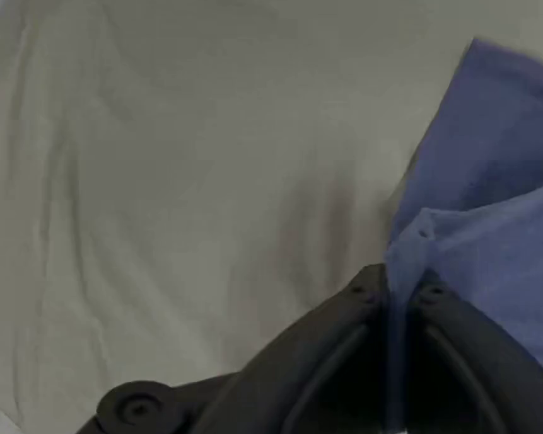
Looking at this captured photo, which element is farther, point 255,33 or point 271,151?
point 255,33

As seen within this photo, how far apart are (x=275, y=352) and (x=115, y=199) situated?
26.7 cm

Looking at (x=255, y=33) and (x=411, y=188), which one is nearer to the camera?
(x=411, y=188)

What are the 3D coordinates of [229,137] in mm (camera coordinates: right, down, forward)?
(-39, -69, 317)

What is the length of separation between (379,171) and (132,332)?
23.3cm

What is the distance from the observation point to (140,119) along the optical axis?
0.340 metres

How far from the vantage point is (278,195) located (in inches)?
11.30

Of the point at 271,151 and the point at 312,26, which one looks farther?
the point at 312,26

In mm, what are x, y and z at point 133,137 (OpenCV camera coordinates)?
(-135, -66, 332)

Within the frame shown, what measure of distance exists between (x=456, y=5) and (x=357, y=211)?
0.364m

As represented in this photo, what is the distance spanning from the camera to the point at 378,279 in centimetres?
10.5

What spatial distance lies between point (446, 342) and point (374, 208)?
0.673 ft

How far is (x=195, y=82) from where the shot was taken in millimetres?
353

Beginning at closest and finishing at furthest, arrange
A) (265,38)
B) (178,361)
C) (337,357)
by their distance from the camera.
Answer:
(337,357)
(178,361)
(265,38)

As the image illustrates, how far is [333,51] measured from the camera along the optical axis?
352mm

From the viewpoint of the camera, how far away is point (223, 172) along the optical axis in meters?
0.303

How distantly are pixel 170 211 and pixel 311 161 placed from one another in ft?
0.407

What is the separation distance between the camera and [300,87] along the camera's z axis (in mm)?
334

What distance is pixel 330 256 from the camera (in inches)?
10.31

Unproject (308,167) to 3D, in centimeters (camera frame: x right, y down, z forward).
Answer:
(3.0, -4.0, 29.4)

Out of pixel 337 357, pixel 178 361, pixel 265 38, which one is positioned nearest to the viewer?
pixel 337 357

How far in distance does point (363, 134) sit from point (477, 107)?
12.2cm

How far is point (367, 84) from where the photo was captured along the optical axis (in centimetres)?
32.6
